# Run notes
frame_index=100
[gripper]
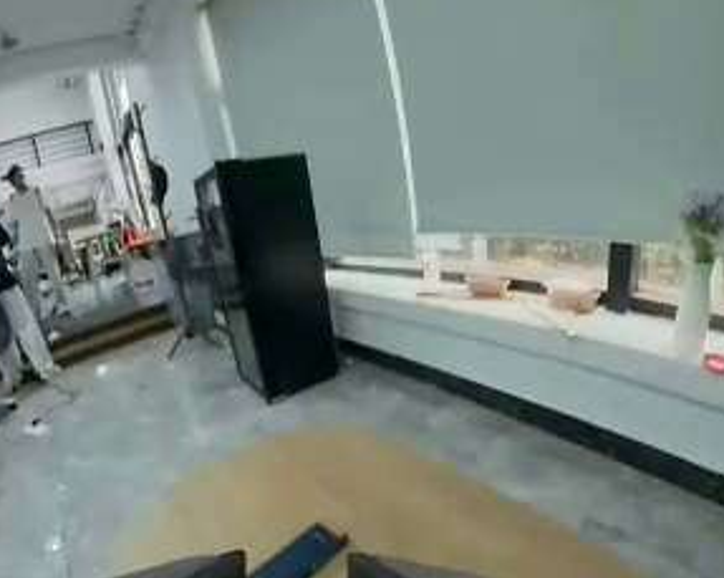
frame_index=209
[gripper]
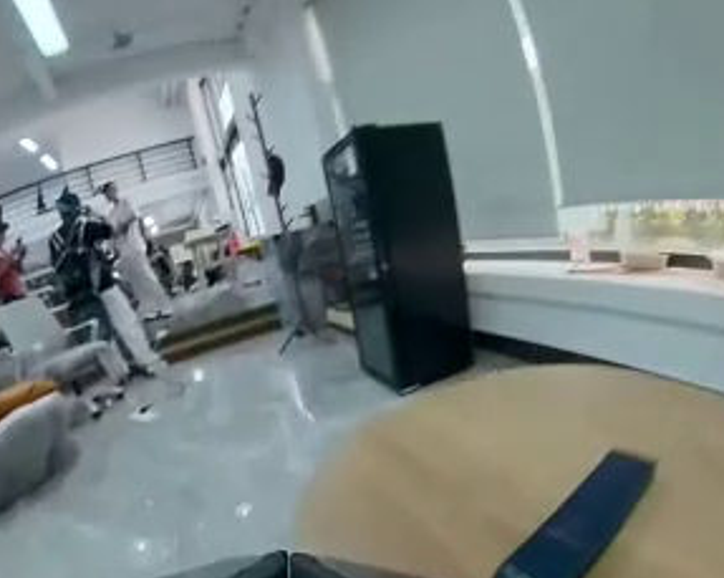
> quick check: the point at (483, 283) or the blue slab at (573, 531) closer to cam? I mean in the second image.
the blue slab at (573, 531)
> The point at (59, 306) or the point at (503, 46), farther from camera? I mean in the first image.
the point at (59, 306)
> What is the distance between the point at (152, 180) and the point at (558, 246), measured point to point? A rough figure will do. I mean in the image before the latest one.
about 225 centimetres
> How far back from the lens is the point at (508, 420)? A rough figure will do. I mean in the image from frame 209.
about 41 centimetres
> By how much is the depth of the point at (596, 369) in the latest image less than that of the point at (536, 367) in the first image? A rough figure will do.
71 centimetres
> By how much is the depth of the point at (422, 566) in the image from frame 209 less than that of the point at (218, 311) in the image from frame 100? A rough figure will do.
256 centimetres
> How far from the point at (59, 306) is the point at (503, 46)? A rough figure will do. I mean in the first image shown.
about 433 centimetres
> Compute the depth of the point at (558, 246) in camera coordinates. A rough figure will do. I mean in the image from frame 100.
about 133 centimetres
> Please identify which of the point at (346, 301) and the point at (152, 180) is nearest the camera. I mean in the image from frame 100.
the point at (346, 301)
